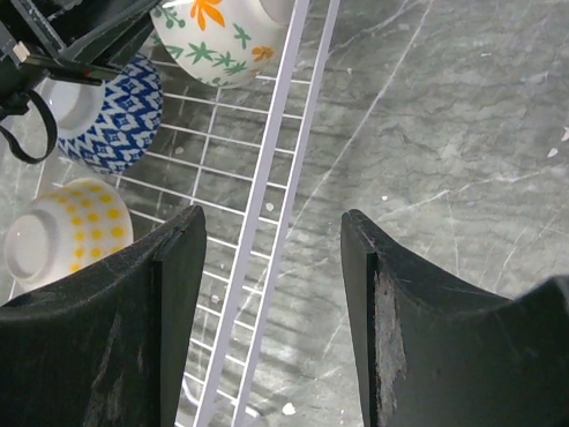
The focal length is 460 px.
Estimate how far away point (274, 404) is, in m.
0.357
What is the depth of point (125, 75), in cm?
37.1
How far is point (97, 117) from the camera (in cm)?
36.0
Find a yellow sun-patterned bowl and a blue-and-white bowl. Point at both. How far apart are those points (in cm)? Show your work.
Yellow sun-patterned bowl: at (75, 226), depth ≈ 35.5 cm
Blue-and-white bowl: at (109, 122), depth ≈ 36.2 cm
Difference in the image plane ≈ 8.5 cm
Depth difference = 36.2 - 35.5 = 0.7 cm
Straight-line distance = √(difference in the image plane² + depth difference²) = √(8.5² + 0.7²) = 8.5 cm
